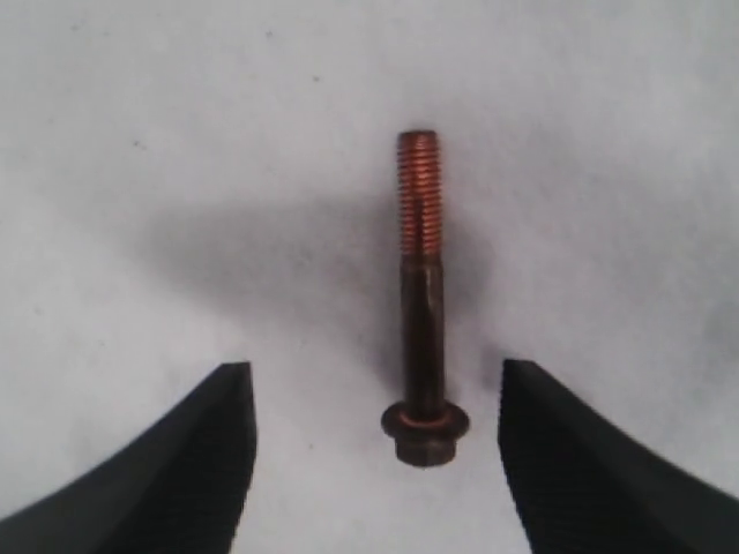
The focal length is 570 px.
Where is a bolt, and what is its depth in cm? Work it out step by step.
Position in the image: (422, 299)
Endpoints: (424, 130), (424, 466)
Apparent span = 466 - 130 = 336 px
Real span: about 7.5 cm
Distance from the camera = focal length * real span / apparent span = 570 * 7.5 / 336 = 12.7 cm
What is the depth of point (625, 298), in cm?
12.8
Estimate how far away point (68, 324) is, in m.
0.17
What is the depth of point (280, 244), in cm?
14.8
